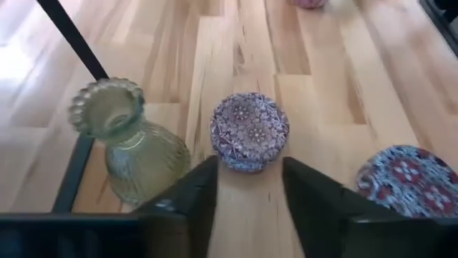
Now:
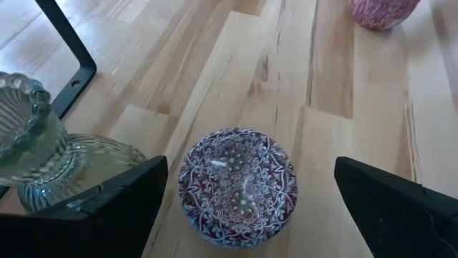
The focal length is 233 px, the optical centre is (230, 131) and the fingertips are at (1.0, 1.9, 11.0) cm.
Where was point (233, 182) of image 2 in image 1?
[247, 125]
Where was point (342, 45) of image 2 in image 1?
[291, 24]
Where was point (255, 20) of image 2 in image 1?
[221, 19]
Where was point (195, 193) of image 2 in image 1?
[225, 136]
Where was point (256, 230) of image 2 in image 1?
[270, 147]
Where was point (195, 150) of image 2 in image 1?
[215, 112]
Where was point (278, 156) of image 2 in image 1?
[270, 103]
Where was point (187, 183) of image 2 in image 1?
[218, 132]
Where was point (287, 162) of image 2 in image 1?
[276, 105]
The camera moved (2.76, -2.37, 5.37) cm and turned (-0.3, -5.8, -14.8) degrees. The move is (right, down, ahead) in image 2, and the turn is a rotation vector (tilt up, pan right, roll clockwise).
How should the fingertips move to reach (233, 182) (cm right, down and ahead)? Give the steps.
Match in image 1: (247, 125)
Lens distortion: small
Corrected for the turn = (247, 125) rotated by (0.3, 5.8, 14.8) degrees = (272, 131)
Shift in y = 131 − 182 = -51 px
Pixels from centre = 131 − 131 = 0 px
Depth = (focal length × move down − pixels from centre × move ahead) ÷ shift = (233 × (-2.37) − 0 × 5.37) ÷ (-51) = (-552.21 − 0) ÷ (-51) = -552.21 ÷ (-51) = 10.8 cm
Right of the camera = (x − centre x) × depth ÷ focal length = (233 − 230) × 10.8 ÷ 233 = 0.1 cm
Down from the camera = (y − centre y) × depth ÷ focal length = (182 − 131) × 10.8 ÷ 233 = 2.4 cm
From the fingertips = (right, down, depth) − fingertips = (0.1, 2.4, 10.8) − (1.0, 1.9, 11.0) = (-0.9, 0.5, -0.2) cm
Between the fingers? yes
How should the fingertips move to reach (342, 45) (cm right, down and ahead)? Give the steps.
Match in image 1: (291, 24)
Lens distortion: small
Corrected for the turn = (291, 24) rotated by (0.3, 5.8, 14.8) degrees = (344, 41)
Shift in y = 41 − 45 = -4 px, too small to triangulate
Depth by eye ≈ 20.8 cm
Right of the camera ≈ 10.1 cm
Down from the camera ≈ -7.8 cm
From the fingertips = (right, down, depth) − fingertips = (10.1, -7.8, 20.8) − (1.0, 1.9, 11.0) = (9.1, -9.7, 9.8) cm
Between the fingers? no
